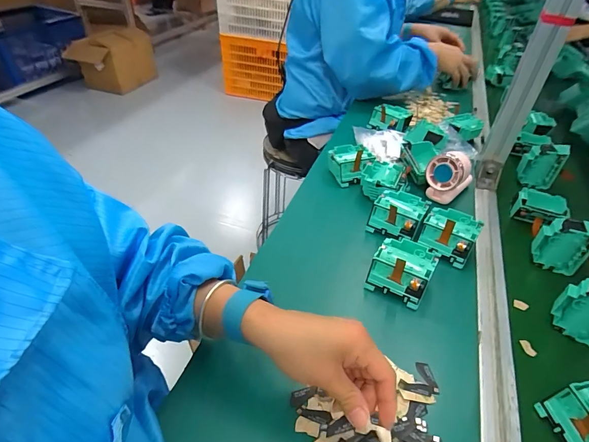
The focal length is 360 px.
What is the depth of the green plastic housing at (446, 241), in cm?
52.7
